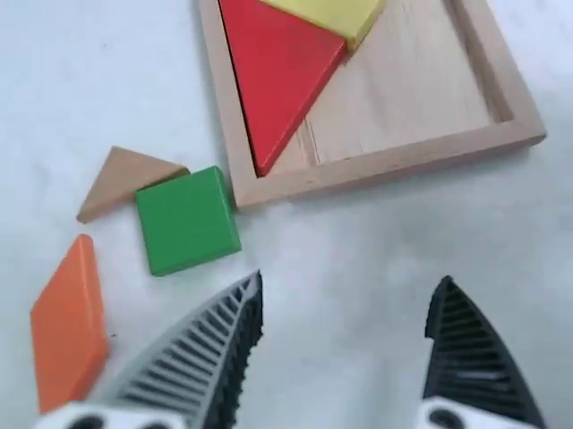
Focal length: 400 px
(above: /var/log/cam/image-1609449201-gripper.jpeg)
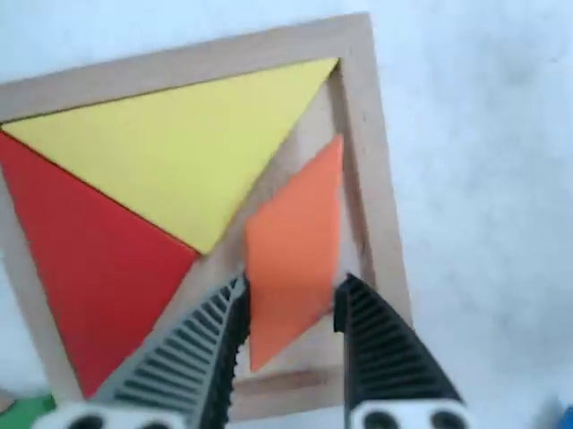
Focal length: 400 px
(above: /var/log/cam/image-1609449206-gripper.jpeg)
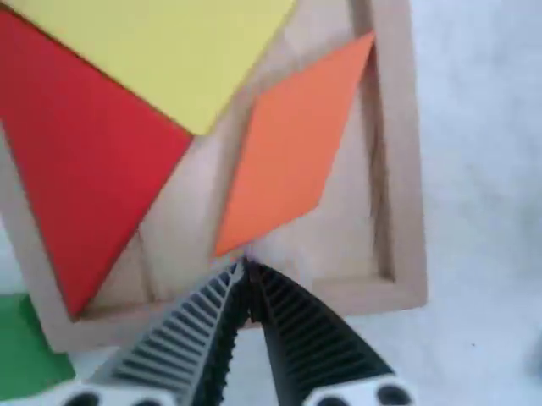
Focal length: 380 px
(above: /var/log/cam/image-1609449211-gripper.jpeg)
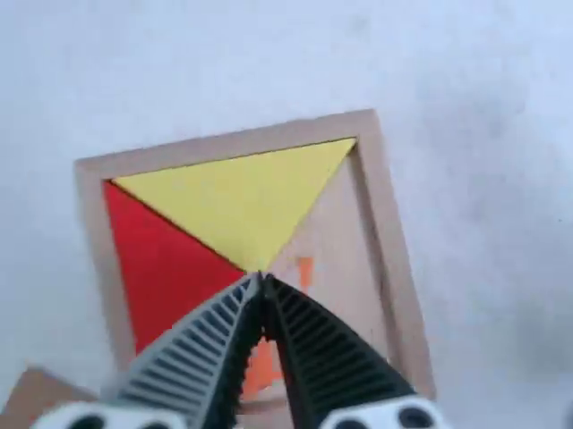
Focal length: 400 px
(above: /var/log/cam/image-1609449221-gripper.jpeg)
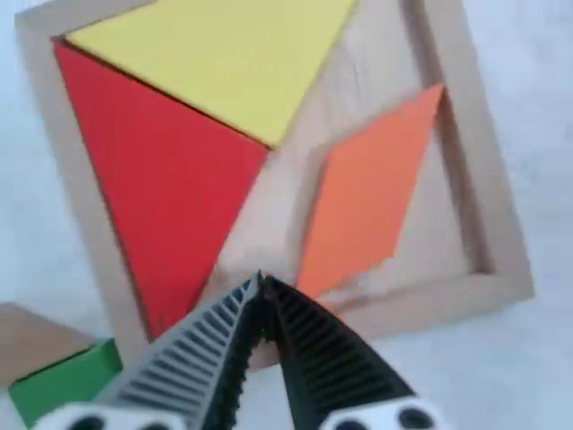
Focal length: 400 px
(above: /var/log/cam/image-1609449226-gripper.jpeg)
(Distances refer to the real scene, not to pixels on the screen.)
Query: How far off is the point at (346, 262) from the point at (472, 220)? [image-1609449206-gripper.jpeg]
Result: Roughly 42 millimeters
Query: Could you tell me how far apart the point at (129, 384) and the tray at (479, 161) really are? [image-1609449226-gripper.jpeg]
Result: Roughly 104 millimeters
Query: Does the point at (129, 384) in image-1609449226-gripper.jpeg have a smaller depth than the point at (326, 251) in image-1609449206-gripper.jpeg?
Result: Yes
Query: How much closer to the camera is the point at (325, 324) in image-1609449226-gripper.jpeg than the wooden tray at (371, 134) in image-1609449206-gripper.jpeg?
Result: 21 millimeters
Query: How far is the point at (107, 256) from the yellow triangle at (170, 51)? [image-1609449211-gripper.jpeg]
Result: Roughly 62 millimeters
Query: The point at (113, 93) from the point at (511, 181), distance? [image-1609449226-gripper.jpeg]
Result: Roughly 117 millimeters
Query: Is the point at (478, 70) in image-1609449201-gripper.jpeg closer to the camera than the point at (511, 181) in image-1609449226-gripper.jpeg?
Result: No
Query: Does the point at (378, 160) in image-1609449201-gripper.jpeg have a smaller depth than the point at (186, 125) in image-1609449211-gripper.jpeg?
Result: No
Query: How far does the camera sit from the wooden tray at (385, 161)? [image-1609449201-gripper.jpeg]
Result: Roughly 148 millimeters
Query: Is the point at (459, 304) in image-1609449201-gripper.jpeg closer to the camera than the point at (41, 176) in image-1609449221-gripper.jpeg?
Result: Yes
